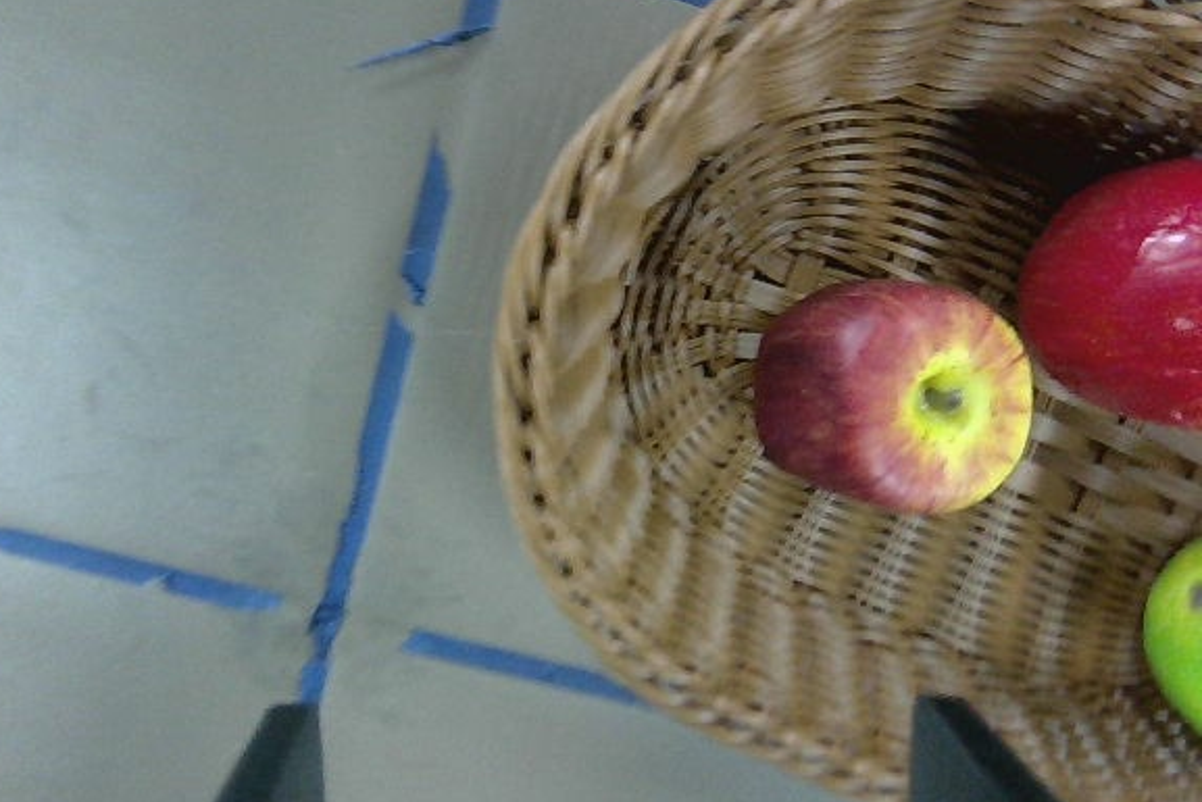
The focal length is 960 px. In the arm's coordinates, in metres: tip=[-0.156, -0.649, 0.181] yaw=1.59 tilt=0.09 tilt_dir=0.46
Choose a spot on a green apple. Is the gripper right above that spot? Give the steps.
Green apple: pixel (1171, 621)
Spot straight below the gripper: (569, 514)
Offset right in the picture ≈ 0.203 m
Offset up in the picture ≈ -0.054 m
Picture right, in the arm's axes = (cos(yaw), sin(yaw)) = (cos(1.59), sin(1.59)) = (-0.019, 1.000)
Picture up, in the arm's axes = (-sin(yaw), cos(yaw)) = (-1.000, -0.019)
Move = offset right × picture right + offset up × picture up = 0.203 × (-0.019, 1.000) + (-0.054) × (-1.000, -0.019) = (0.050, 0.204) m
Goal = tip + move = (-0.156, -0.649) + (0.050, 0.204) = (-0.106, -0.445) m
Distance to move = √(0.050² + 0.204²) = 0.210 m
Lined up (within 0.02 m)? 0.210 ≥ 0.02, so no
